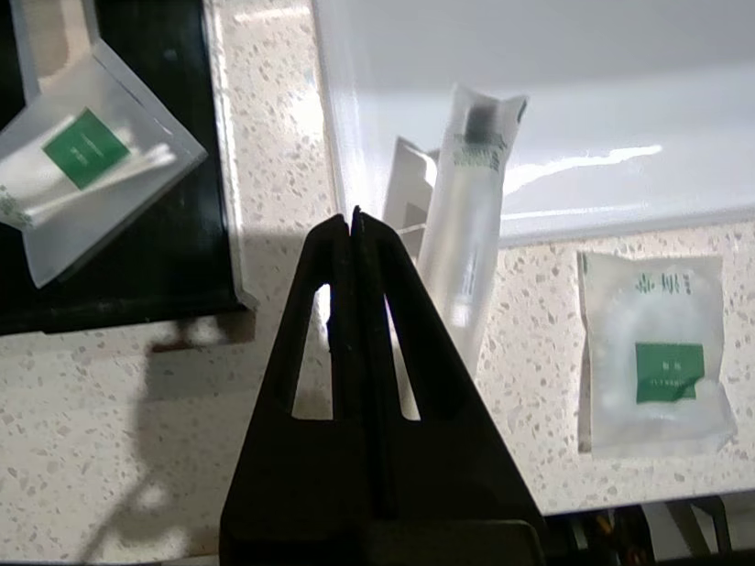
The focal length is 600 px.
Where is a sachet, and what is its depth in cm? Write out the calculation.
Location: (654, 353)
Opposite edges: (651, 258), (663, 454)
Size in the image = sqrt((663 - 651)**2 + (454 - 258)**2) = 196 px
Real size ~ 9.0 cm
Distance = focal length * real size / size in the image = 600 * 9.0 / 196 = 27.6 cm
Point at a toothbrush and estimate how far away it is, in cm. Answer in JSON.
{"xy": [466, 231], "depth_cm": 27.6}
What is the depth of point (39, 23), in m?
0.274
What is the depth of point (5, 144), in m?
0.268
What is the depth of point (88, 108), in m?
0.268
